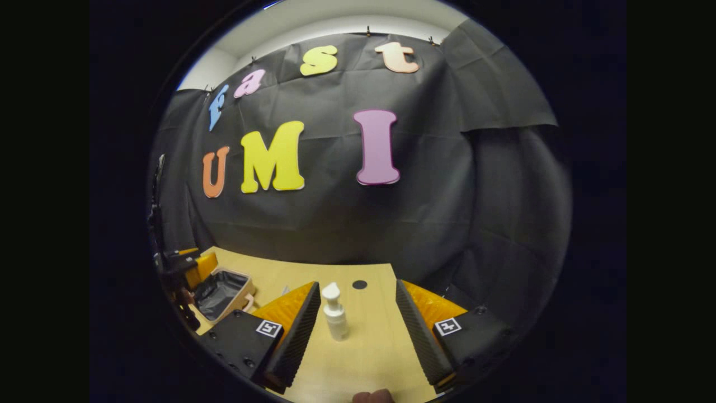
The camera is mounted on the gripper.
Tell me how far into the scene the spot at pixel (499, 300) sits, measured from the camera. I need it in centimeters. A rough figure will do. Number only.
51

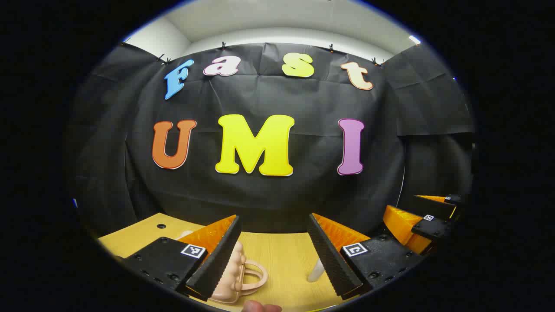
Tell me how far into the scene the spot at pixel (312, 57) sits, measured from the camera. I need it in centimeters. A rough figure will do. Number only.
52

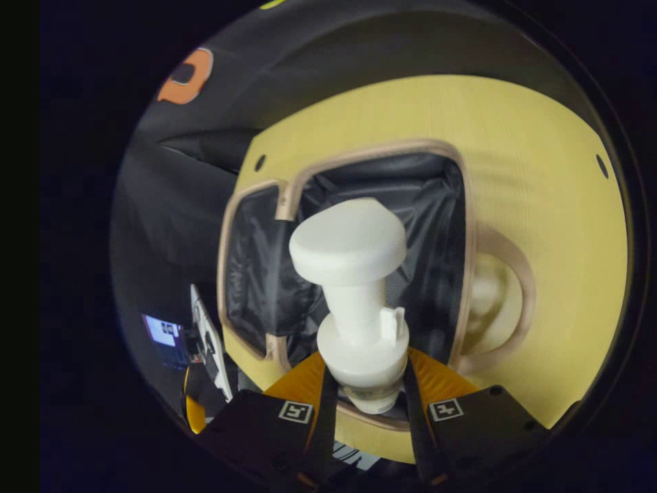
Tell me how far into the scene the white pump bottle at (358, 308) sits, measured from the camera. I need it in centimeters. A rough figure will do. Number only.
7

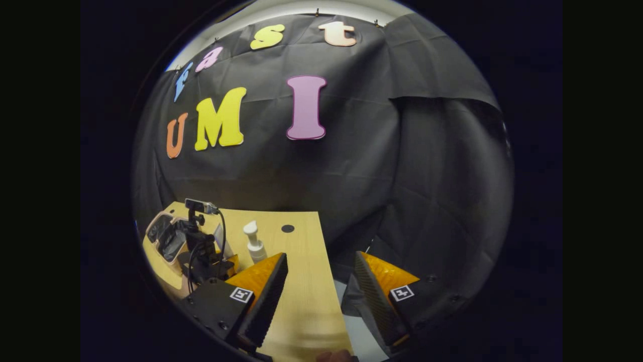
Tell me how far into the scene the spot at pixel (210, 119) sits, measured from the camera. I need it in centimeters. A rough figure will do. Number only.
60

